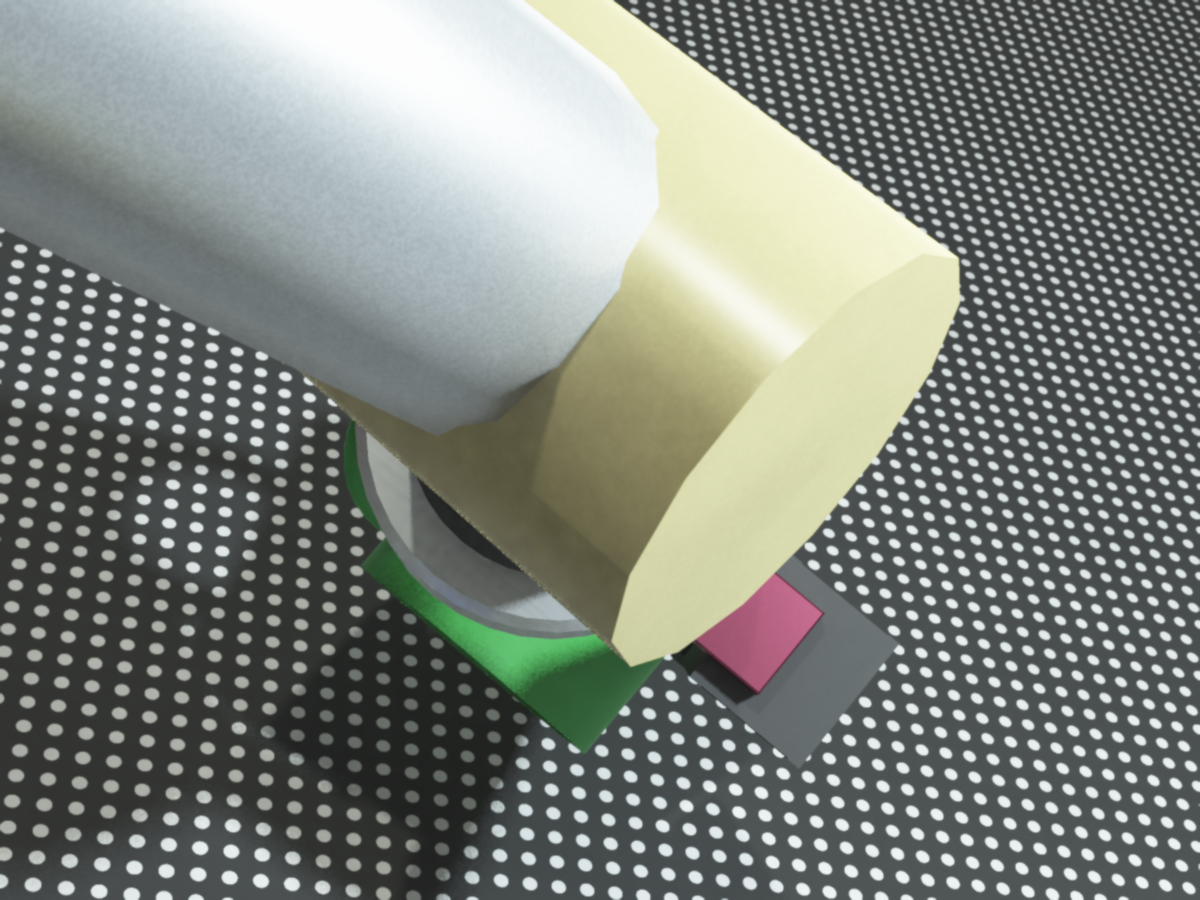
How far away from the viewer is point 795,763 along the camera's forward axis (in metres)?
0.439

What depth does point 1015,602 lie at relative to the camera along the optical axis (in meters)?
0.718

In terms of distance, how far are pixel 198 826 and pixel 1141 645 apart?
13.52 inches

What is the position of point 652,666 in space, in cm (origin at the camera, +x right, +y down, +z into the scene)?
(1.4, 5.7, 54.5)

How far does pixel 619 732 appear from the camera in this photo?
62.2cm

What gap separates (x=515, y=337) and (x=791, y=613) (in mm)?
215

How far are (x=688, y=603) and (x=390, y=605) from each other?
370 mm

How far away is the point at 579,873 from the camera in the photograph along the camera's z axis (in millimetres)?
580

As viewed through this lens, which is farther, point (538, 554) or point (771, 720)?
point (771, 720)

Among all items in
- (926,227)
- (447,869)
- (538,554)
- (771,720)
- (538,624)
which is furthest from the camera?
(926,227)

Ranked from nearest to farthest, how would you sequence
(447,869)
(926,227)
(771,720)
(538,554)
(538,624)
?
(538,554) < (538,624) < (771,720) < (447,869) < (926,227)

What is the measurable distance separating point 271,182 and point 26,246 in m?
0.523

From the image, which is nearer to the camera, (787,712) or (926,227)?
(787,712)

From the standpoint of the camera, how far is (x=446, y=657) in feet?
2.043

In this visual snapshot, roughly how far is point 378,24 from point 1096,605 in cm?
57.0

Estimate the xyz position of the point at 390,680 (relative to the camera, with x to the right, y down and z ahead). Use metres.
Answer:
(-0.062, 0.068, 0.610)

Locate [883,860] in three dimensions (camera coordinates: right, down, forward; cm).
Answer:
(8.5, 12.3, 61.7)

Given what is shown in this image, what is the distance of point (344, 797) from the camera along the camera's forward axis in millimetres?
575

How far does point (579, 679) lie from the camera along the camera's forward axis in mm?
524

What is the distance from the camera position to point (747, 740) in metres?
0.635

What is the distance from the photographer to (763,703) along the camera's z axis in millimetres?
441

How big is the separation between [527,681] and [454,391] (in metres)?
0.285
